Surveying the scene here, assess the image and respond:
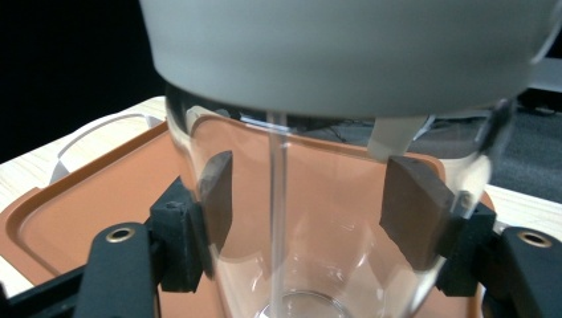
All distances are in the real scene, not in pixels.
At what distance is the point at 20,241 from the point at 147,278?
0.164 meters

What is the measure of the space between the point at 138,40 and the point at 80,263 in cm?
91.9

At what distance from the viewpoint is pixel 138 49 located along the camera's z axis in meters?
0.902

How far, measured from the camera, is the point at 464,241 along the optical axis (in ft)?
0.236

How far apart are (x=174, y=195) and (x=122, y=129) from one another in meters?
0.441

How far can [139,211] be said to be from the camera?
18.2 centimetres

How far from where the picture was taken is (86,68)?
2.676 feet

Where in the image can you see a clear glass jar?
(318,225)

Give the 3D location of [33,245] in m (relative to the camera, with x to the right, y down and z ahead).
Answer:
(-0.139, 0.049, 0.161)

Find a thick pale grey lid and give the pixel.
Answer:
(345,45)

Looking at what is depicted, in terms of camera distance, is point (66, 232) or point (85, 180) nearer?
point (66, 232)

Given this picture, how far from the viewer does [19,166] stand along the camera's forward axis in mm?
383

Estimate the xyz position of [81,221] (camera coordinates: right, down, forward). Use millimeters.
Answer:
(-122, 39, 175)

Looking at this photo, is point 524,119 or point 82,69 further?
point 524,119

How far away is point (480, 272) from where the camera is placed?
2.83 inches

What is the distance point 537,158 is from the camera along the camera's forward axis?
135.1 cm

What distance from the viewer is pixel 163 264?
72 millimetres

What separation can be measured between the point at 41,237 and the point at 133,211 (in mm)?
49

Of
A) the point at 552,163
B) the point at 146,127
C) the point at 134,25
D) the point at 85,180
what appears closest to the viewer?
the point at 85,180
